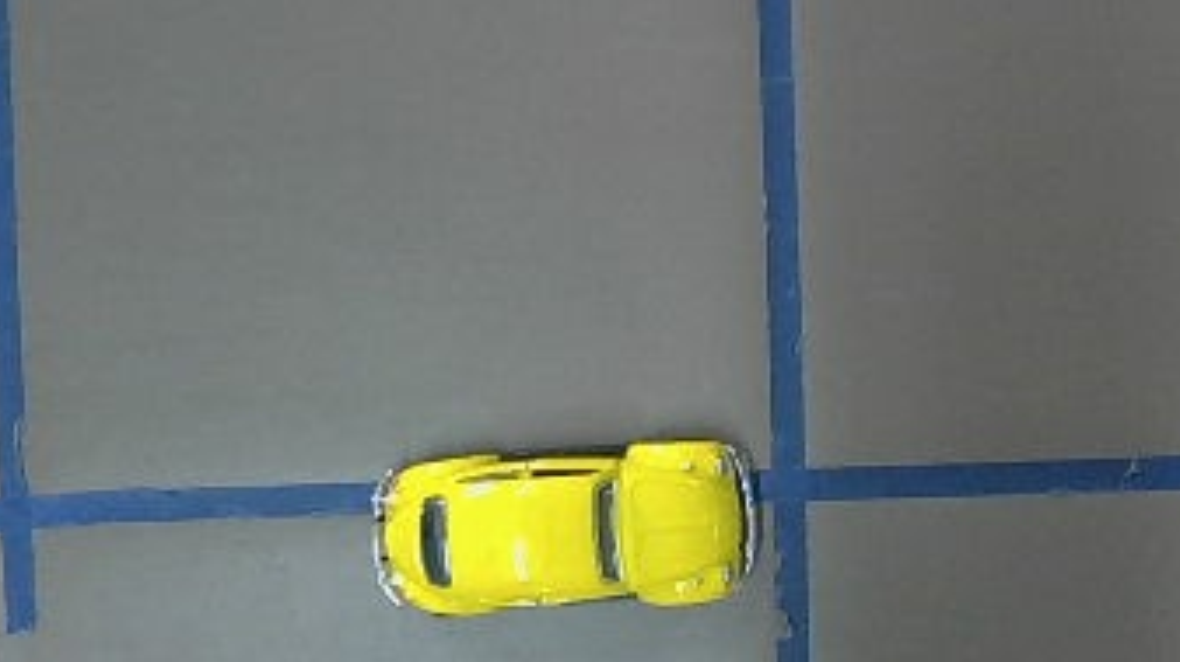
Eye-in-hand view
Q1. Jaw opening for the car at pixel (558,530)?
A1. 4cm.

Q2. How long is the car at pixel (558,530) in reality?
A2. 11cm.

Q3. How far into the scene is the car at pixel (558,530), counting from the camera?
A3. 46cm.

